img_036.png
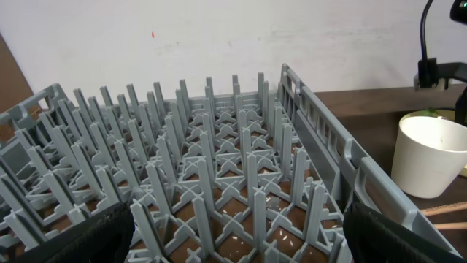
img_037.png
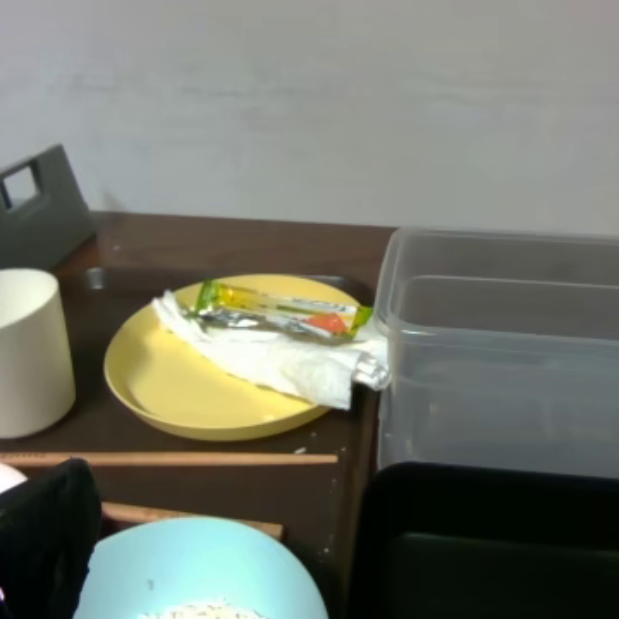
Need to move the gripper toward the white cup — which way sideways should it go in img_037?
left
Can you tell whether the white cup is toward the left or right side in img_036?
right
